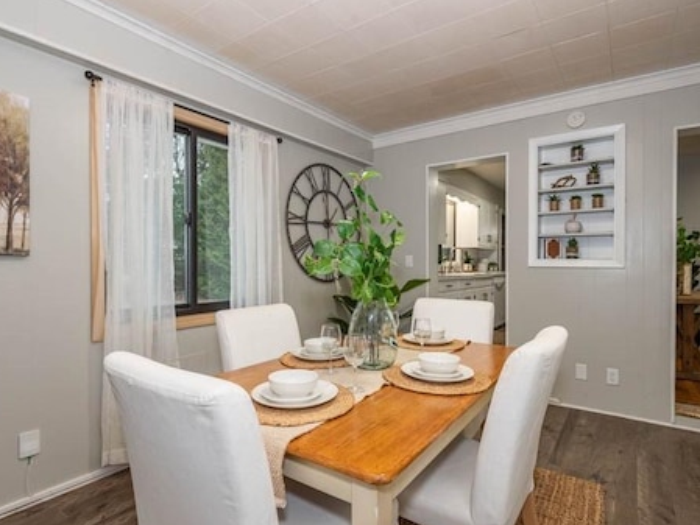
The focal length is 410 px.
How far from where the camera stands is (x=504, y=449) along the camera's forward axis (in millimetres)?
1084

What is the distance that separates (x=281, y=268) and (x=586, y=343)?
242cm

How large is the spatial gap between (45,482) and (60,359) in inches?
22.9

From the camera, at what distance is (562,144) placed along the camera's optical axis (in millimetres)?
3375

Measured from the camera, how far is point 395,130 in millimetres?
4090

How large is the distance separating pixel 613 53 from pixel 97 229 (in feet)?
10.6

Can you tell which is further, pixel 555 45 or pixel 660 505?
pixel 555 45

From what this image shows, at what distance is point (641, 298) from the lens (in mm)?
2981

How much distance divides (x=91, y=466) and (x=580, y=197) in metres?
3.80

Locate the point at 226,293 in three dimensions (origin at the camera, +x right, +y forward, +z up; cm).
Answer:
(-87, 284, -22)

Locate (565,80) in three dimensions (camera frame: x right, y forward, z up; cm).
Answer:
(155, 304, 131)

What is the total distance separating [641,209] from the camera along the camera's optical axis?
3009mm

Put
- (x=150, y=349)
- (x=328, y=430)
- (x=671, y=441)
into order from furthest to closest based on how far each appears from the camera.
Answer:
(x=671, y=441) → (x=150, y=349) → (x=328, y=430)

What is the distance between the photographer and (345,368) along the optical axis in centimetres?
165

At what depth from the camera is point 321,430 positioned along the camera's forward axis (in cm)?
105

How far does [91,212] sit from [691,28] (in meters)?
3.42

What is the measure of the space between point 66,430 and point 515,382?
6.86 ft

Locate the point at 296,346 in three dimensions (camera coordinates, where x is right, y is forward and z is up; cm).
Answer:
(-29, 217, -46)

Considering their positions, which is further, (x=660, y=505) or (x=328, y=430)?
(x=660, y=505)

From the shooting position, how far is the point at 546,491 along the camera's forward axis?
6.63 ft

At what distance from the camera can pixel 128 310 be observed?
215 centimetres

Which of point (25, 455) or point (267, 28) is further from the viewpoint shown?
point (267, 28)

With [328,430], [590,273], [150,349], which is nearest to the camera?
[328,430]
